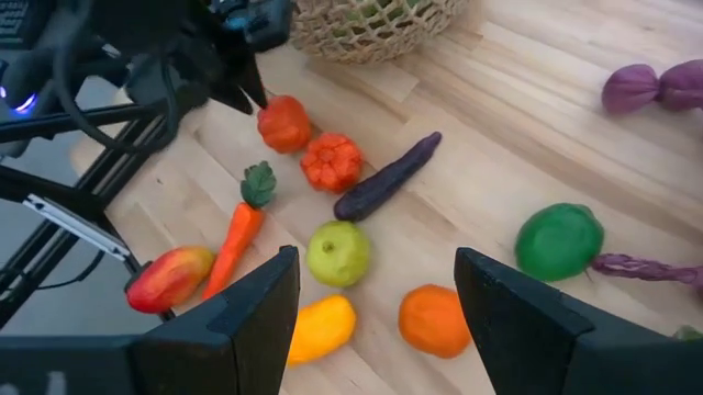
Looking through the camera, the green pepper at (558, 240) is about 13 in away.
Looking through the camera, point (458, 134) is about 18 in away.
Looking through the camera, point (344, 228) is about 16 in away.
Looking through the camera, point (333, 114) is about 20 in away.
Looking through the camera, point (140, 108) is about 22 in away.
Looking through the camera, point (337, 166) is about 17 in away.
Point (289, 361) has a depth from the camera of 15 in.
